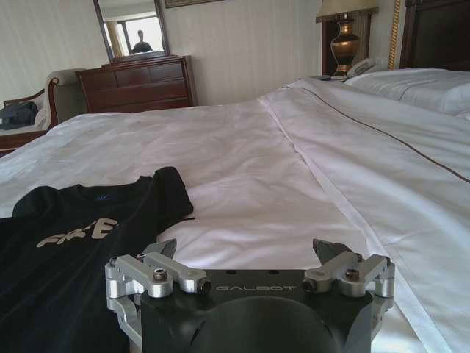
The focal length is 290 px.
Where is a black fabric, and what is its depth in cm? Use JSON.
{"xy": [17, 115], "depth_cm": 308.0}
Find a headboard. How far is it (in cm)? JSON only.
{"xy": [436, 36], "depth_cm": 149.1}
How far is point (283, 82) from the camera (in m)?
3.502
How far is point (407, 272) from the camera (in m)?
0.308
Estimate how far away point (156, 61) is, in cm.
295.6
